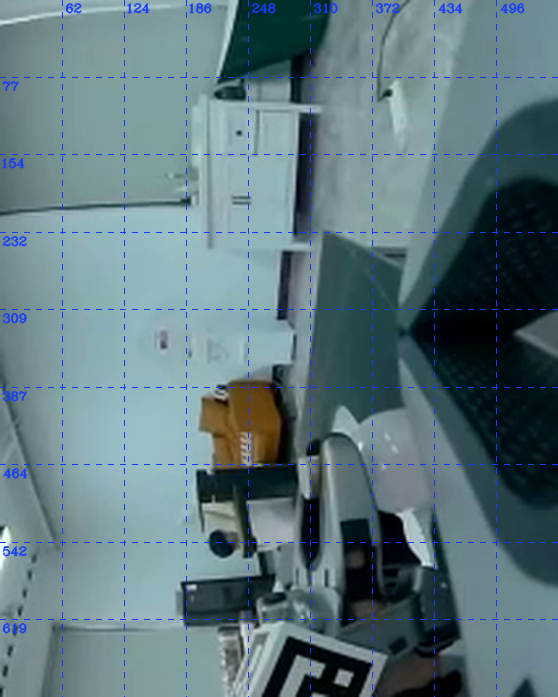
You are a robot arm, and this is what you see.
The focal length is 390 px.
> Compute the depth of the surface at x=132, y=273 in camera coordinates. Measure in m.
2.99m
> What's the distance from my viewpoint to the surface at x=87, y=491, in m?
3.84m
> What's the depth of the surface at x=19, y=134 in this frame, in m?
2.36m
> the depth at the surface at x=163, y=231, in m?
2.91m
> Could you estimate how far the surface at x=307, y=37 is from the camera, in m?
2.13m
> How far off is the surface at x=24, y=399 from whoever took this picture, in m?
3.22m
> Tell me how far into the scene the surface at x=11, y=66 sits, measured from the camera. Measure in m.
2.12m
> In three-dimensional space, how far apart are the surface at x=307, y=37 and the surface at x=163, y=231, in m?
1.71m
